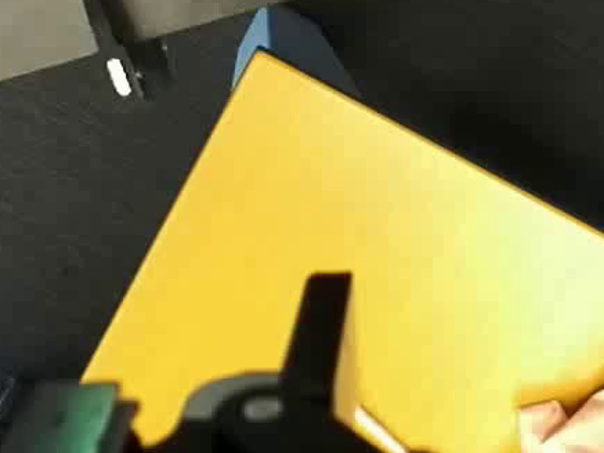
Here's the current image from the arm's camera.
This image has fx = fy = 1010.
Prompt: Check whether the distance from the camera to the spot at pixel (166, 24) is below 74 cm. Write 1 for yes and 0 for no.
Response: 1

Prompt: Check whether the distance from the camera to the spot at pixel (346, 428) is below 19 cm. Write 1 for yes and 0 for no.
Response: 1

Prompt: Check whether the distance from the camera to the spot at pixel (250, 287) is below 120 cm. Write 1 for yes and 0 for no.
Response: 1

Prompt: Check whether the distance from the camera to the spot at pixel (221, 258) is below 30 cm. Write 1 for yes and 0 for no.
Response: 0

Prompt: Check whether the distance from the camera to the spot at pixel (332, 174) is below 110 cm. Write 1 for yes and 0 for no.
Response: 1

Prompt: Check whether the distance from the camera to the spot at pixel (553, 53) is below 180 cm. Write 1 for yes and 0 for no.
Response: 1

